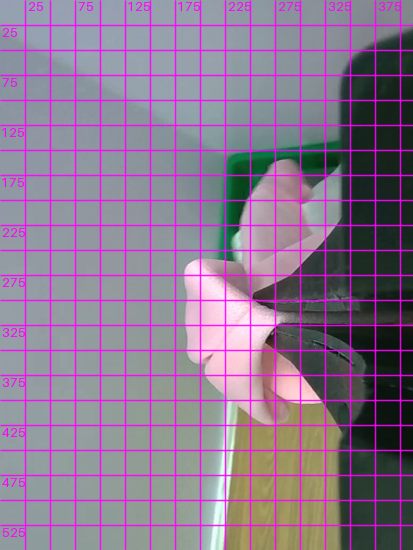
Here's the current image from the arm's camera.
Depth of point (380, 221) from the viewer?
about 3.2 centimeters
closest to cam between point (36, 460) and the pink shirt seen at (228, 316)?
the pink shirt seen at (228, 316)
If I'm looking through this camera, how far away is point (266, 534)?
about 64.0 centimeters
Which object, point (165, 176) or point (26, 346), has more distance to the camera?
point (165, 176)
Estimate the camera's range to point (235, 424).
about 68.4 centimeters
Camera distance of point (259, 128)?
about 53.2 centimeters
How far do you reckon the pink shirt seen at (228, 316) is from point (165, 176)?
about 39.6 centimeters
